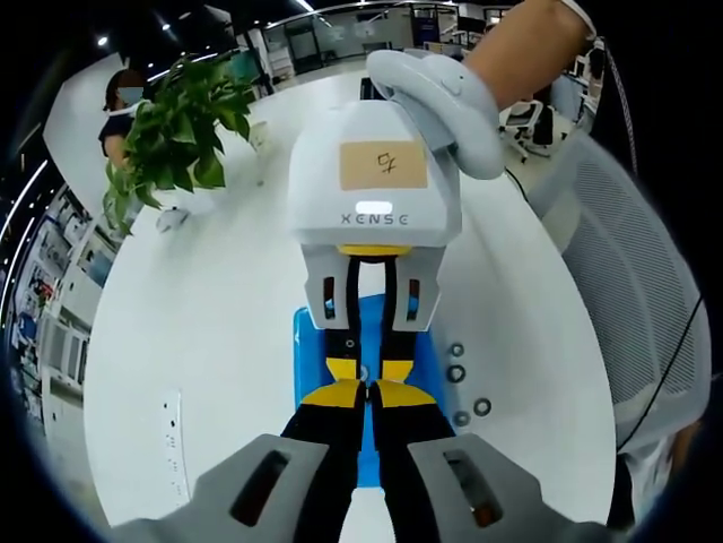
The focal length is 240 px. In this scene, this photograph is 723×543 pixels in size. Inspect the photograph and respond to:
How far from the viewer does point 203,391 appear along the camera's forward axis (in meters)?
0.234

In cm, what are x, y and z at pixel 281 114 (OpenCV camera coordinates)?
(-33.2, -61.8, 74.9)

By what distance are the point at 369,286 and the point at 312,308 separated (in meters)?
0.142

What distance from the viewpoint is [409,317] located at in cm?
14.6

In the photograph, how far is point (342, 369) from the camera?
6.01 inches

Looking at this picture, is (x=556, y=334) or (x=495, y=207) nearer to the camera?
(x=556, y=334)

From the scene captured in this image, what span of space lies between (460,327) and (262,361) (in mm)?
231

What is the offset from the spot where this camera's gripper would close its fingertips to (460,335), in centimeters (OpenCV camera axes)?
(9.7, 0.9, 11.9)

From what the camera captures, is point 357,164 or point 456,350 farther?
point 456,350

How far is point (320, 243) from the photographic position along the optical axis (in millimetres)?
78

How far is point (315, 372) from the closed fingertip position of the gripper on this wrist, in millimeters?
123

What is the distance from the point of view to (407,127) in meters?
0.065

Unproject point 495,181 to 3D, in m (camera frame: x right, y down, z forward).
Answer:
(0.228, -0.160, 0.356)

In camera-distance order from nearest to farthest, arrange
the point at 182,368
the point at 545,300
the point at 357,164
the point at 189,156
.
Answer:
the point at 357,164 < the point at 545,300 < the point at 182,368 < the point at 189,156

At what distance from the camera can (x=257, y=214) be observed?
40.2 centimetres

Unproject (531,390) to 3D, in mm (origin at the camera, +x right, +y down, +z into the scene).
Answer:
(174, 125, 184)

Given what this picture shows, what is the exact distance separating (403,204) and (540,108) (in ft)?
6.631

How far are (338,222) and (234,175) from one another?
60.8 centimetres

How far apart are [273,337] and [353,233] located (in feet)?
0.790

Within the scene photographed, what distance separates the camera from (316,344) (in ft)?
0.780

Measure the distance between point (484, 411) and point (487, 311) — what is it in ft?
0.363

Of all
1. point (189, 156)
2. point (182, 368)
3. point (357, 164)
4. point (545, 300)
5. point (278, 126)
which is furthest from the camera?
point (278, 126)

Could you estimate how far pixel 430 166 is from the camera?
0.216 ft

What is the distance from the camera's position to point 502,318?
23.4cm

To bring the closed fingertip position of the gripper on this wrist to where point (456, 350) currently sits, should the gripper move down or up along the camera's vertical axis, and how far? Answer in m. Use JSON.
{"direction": "down", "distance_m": 0.023}

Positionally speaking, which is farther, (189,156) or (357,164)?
(189,156)

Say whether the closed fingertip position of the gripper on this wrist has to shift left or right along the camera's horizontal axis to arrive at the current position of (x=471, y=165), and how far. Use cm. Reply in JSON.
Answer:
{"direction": "right", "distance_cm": 3.4}
